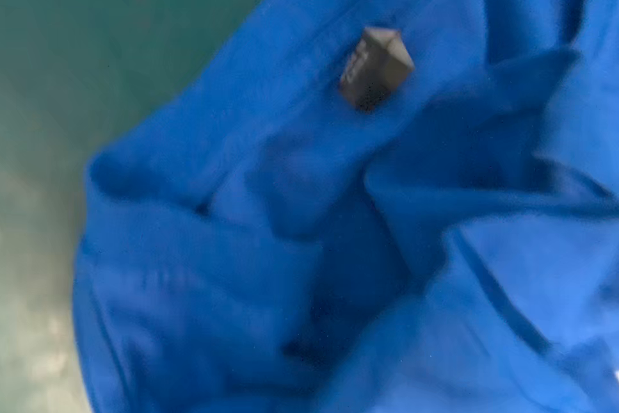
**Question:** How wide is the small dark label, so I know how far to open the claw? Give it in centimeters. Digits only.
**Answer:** 1.5

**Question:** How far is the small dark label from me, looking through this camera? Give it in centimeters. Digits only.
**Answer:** 10.6

